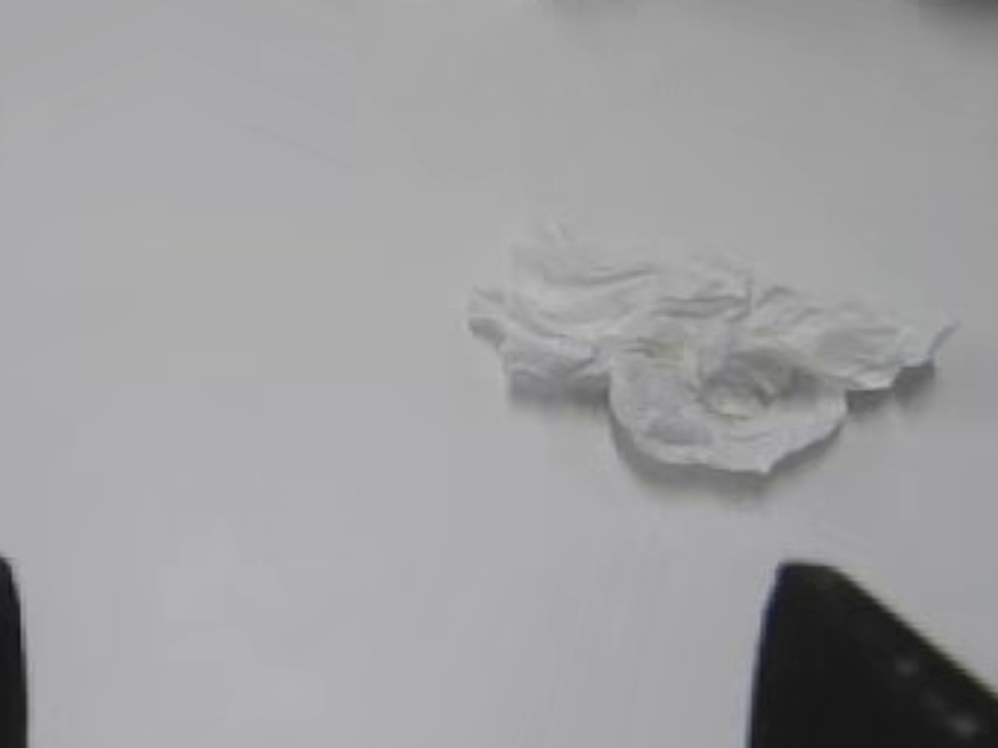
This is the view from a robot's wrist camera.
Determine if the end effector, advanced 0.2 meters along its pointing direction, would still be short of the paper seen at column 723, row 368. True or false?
True.
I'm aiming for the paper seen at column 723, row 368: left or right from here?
Pretty sure it's right.
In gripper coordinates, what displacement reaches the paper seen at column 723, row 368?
Shift 0.091 meters to the right, 0.080 meters down and 0.247 meters forward.
